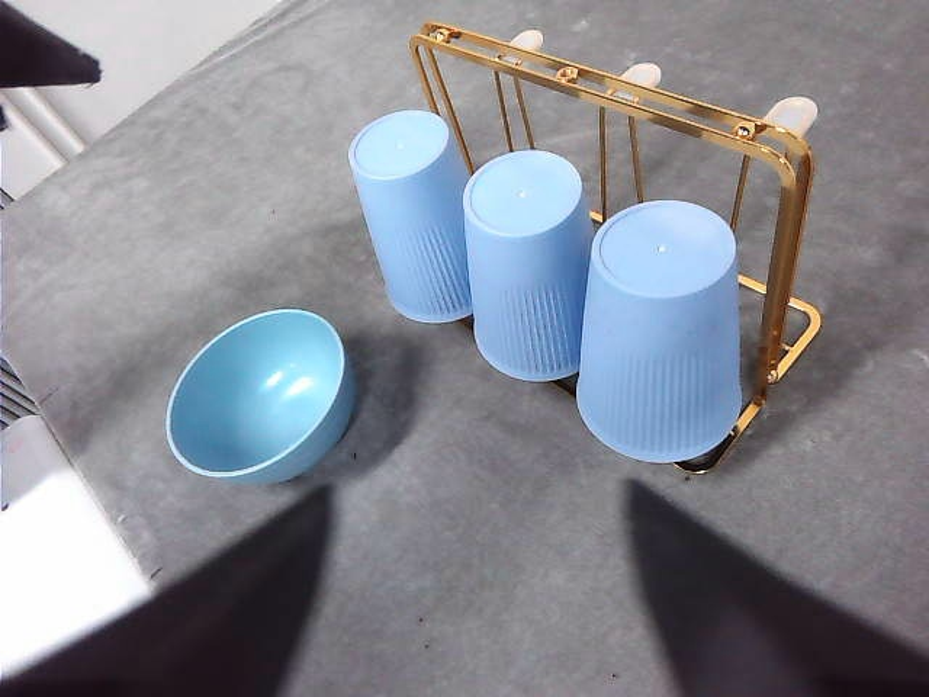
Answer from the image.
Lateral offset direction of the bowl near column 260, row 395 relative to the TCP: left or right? left
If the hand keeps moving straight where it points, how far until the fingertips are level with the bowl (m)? 0.306
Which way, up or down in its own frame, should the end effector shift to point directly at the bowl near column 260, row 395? down
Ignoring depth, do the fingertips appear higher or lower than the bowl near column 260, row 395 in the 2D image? lower
